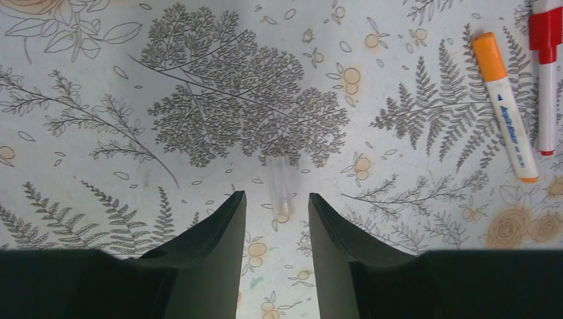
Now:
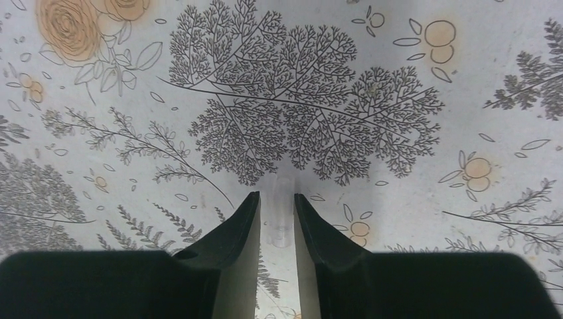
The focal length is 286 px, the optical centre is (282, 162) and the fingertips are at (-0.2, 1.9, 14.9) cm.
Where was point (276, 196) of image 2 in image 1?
[222, 177]
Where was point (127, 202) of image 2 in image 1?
[41, 179]
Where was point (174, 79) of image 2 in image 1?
[146, 60]
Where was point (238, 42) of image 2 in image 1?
[217, 45]
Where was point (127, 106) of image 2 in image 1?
[79, 73]
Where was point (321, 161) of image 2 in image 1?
[265, 151]
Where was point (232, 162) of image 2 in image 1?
[188, 144]
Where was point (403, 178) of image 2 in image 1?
[320, 168]
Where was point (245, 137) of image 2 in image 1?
[206, 124]
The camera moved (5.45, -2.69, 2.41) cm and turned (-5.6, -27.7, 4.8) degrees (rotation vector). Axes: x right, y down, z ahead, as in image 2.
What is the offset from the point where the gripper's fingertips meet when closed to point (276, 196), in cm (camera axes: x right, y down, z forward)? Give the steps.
Same point in image 1: (222, 177)
Lens distortion: small
With the camera's turn undone = (222, 177) rotated by (5.6, 27.7, -4.8) degrees = (363, 148)
Disparity in x = 363 - 276 = 87 px
Pixels from centre = 363 - 282 = 81 px
Depth = (focal length × move right - pixels from centre × move ahead) / disparity = (286 × 5.45 - 81 × 2.41) / 87 = (1558.7 - 195.21) / 87 = 1363.49 / 87 = 15.7 cm
Right of the camera = (x - centre x) × depth / focal length = (276 - 282) × 15.7 / 286 = -0.3 cm
Down from the camera = (y - centre y) × depth / focal length = (196 - 162) × 15.7 / 286 = 1.9 cm
Offset = (right, down, depth) - fingertips = (-0.3, 1.9, 15.7) - (-0.2, 1.9, 14.9) = (-0.1, 0.0, 0.8) cm
Would the fingertips close on that exact spot? yes
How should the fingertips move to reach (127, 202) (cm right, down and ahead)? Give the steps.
Same point in image 1: (41, 179)
Lens distortion: small
With the camera's turn undone = (41, 179) rotated by (5.6, 27.7, -4.8) degrees = (220, 161)
Disparity in x = 220 - 127 = 93 px
Pixels from centre = 220 - 282 = -62 px
Depth = (focal length × move right - pixels from centre × move ahead) / disparity = (286 × 5.45 - (-62) × 2.41) / 93 = (1558.7 - (-149.42)) / 93 = 1708.12 / 93 = 18.4 cm
Right of the camera = (x - centre x) × depth / focal length = (127 - 282) × 18.4 / 286 = -10.0 cm
Down from the camera = (y - centre y) × depth / focal length = (202 - 162) × 18.4 / 286 = 2.6 cm
Offset = (right, down, depth) - fingertips = (-10.0, 2.6, 18.4) - (-0.2, 1.9, 14.9) = (-9.8, 0.7, 3.5) cm
Would the fingertips close on that exact spot? no
